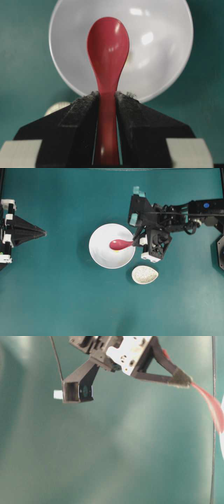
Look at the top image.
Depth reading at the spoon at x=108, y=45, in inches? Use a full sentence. From the look of it, the spoon at x=108, y=45 is 7.1 inches from the camera.
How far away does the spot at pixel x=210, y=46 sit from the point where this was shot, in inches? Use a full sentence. From where the picture was taken, the spot at pixel x=210, y=46 is about 10.8 inches away.
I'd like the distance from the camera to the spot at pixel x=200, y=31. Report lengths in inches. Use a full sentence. From the look of it, the spot at pixel x=200, y=31 is 10.8 inches from the camera.
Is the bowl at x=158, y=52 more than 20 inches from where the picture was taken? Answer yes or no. No
